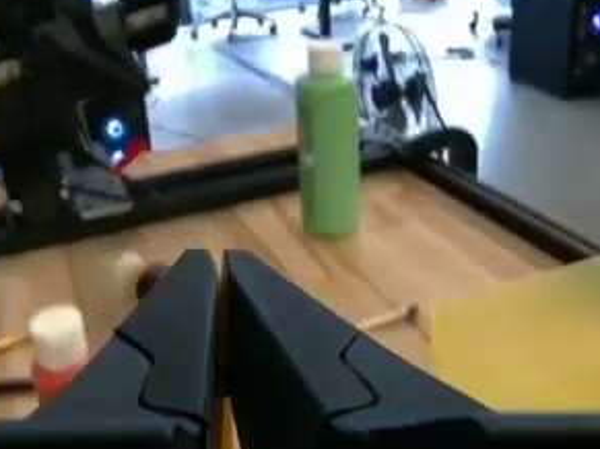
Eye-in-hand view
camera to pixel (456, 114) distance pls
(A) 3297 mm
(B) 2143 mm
A

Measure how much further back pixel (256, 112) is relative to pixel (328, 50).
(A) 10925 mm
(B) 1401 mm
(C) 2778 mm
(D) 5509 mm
C

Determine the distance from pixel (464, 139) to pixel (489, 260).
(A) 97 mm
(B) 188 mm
B

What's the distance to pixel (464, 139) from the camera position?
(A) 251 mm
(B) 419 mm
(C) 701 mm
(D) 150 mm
C

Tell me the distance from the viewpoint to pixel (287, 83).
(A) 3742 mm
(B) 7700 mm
A

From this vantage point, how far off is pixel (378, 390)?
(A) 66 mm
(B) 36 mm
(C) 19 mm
A

